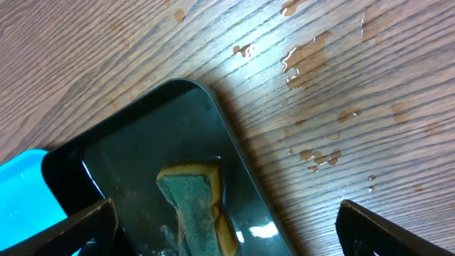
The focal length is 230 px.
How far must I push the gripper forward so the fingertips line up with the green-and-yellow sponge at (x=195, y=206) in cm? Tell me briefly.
Close to 7.7 centimetres.
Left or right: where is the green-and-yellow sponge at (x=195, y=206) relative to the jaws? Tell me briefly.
Left, judging by the image.
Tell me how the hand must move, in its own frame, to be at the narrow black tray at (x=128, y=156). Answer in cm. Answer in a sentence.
The gripper should go 9.8 centimetres left, 5.2 centimetres down and 12.5 centimetres forward.
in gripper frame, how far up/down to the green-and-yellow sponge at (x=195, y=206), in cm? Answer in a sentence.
Go 7.0 centimetres down.
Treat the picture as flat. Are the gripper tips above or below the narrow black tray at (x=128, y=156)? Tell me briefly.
In the picture, the gripper tips are below the narrow black tray at (x=128, y=156).
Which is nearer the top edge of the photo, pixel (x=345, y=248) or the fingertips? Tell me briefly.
The fingertips are closer to the top edge than pixel (x=345, y=248).
